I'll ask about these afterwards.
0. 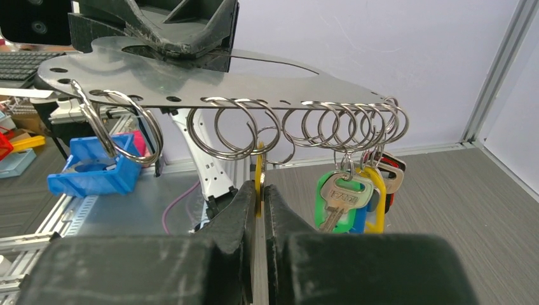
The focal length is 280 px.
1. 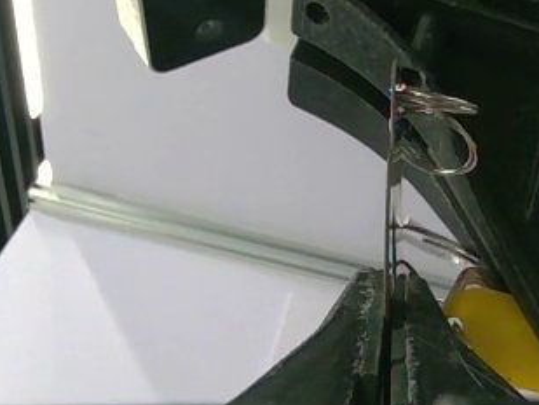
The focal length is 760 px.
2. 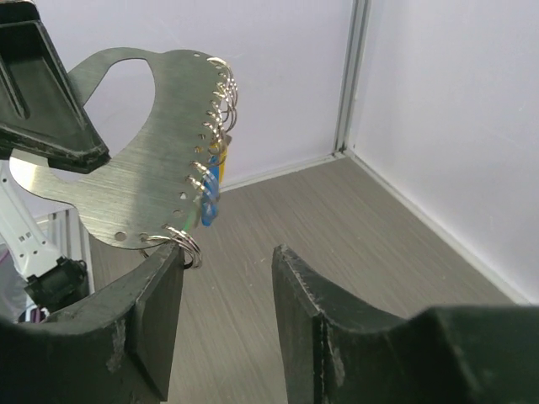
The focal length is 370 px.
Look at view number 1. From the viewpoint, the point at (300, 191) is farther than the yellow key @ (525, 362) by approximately 0.784 m.
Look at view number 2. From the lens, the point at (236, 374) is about 0.569 m away.
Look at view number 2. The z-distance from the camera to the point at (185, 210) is 0.143 m.
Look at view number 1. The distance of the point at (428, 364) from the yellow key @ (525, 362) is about 0.085 m.
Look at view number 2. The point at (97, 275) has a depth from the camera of 0.711 m.
